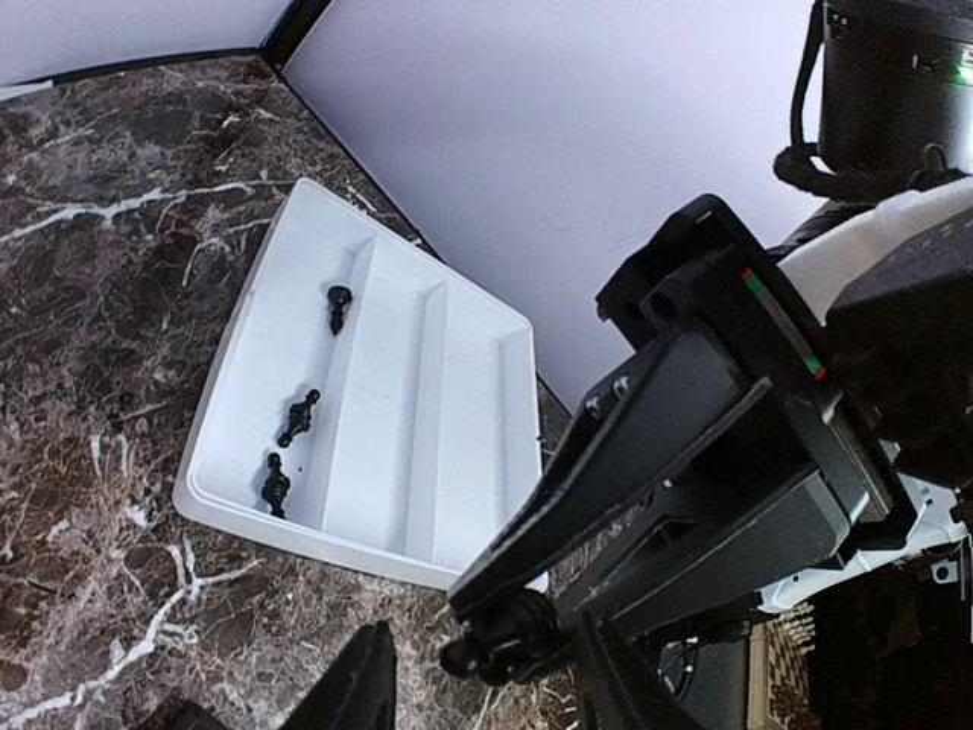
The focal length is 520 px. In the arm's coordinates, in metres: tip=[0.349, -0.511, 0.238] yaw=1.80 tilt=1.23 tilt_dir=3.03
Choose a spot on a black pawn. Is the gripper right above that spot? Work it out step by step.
Black pawn: at (275, 490)
Where the gripper would land: (478, 645)
Error right in the picture ≈ 0.023 m (measured in the arm's xy plane; from this camera angle, the point appears left of the landing spot)
Error up in the picture ≈ 0.110 m
Picture right, in the arm's axes = (cos(yaw), sin(yaw)) = (cos(1.80), sin(1.80)) = (-0.227, 0.974)
Picture up, in the arm's axes = (-sin(yaw), cos(yaw)) = (-0.974, -0.227)
Move = error right × picture right + error up × picture up = 0.023 × (-0.227, 0.974) + 0.110 × (-0.974, -0.227) = (-0.112, -0.003) m
New position = tip + move = (0.349, -0.511) + (-0.112, -0.003) = (0.237, -0.514) m
Length of the move = √((-0.112)² + (-0.003)²) = 0.112 m
Lined up (within 0.02 m)? 0.112 ≥ 0.02, so no
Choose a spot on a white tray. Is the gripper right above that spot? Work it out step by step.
White tray: at (417, 460)
Where the gripper would land: (478, 645)
Error right in the picture ≈ 0.124 m (measured in the arm's xy plane; from this camera angle, the point appears left of the landing spot)
Error up in the picture ≈ 0.171 m
Picture right, in the arm's axes = (cos(yaw), sin(yaw)) = (cos(1.80), sin(1.80)) = (-0.227, 0.974)
Picture up, in the arm's axes = (-sin(yaw), cos(yaw)) = (-0.974, -0.227)
Move = error right × picture right + error up × picture up = 0.124 × (-0.227, 0.974) + 0.171 × (-0.974, -0.227) = (-0.195, 0.082) m
New position = tip + move = (0.349, -0.511) + (-0.195, 0.082) = (0.154, -0.429) m
Length of the move = √((-0.195)² + 0.082²) = 0.212 m
Lined up (within 0.02 m)? 0.212 ≥ 0.02, so no
